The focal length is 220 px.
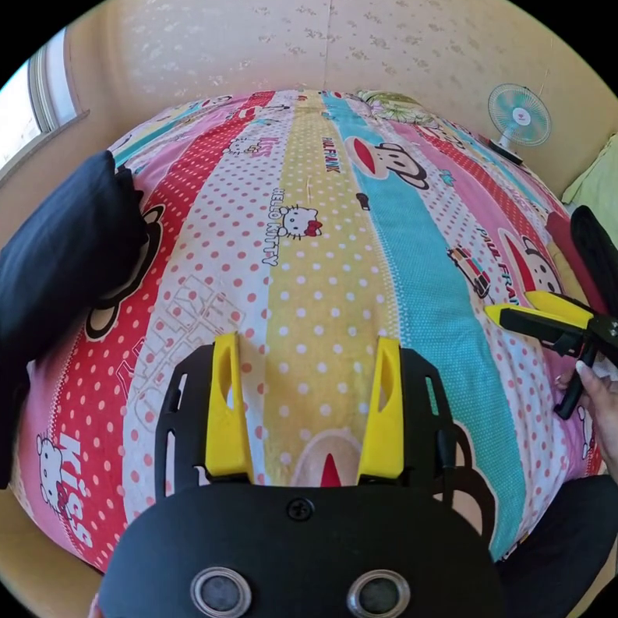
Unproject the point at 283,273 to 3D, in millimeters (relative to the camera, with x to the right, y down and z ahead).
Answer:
(-26, -37, 227)

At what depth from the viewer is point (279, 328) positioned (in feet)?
0.634

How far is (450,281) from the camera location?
249mm

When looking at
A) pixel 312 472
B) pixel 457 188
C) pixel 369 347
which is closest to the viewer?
pixel 312 472

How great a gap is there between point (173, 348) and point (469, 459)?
0.945ft

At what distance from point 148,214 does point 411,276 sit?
40.2cm

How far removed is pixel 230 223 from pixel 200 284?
0.098m

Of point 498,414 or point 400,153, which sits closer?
point 498,414

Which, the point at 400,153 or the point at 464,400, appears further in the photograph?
the point at 400,153

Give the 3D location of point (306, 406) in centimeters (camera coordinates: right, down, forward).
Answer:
(-0.2, 7.4, 15.7)

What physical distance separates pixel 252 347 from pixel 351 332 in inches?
3.49

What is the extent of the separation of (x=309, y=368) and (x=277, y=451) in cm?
7.0

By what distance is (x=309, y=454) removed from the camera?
0.448 ft

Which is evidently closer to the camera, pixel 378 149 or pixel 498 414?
pixel 498 414

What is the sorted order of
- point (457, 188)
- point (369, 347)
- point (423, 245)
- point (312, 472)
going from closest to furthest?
point (312, 472) < point (369, 347) < point (423, 245) < point (457, 188)

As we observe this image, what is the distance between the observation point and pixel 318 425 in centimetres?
14.9

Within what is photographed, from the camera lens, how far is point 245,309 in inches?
7.97

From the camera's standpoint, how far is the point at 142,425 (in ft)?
0.439

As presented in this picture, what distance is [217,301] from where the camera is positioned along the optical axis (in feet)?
0.674

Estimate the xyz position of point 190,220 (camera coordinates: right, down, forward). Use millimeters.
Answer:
(-163, -127, 271)

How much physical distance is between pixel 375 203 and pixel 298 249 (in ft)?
0.564

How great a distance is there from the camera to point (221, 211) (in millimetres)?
278

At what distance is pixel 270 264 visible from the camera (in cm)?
23.2
